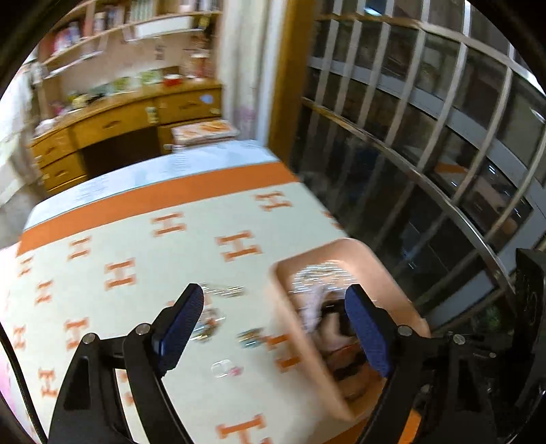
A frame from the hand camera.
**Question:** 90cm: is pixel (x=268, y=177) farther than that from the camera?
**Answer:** No

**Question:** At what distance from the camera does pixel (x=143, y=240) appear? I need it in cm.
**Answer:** About 26cm

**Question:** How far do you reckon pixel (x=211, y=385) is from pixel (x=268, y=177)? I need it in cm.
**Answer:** About 35cm

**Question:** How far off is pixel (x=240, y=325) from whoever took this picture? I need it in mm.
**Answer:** About 209mm

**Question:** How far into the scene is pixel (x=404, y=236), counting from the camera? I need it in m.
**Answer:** About 0.49m

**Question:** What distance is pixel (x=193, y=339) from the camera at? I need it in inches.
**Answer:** About 7in

